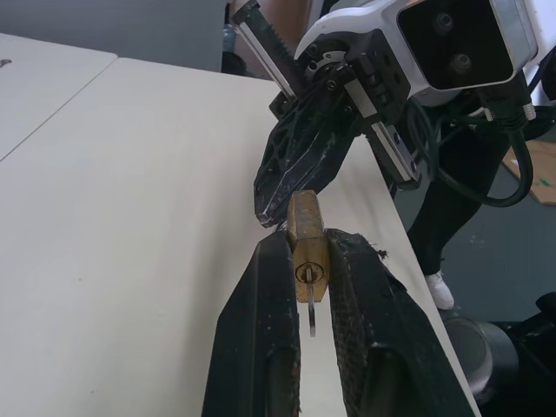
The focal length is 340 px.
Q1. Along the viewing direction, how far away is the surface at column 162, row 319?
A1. 21.8 centimetres from the camera.

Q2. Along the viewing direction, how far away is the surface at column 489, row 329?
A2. 39.4 centimetres from the camera.

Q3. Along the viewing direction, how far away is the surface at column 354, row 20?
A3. 15.1 centimetres from the camera.

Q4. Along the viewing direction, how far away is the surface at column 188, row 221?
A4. 28.8 centimetres from the camera.

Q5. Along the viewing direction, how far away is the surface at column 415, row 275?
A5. 29.2 centimetres from the camera.

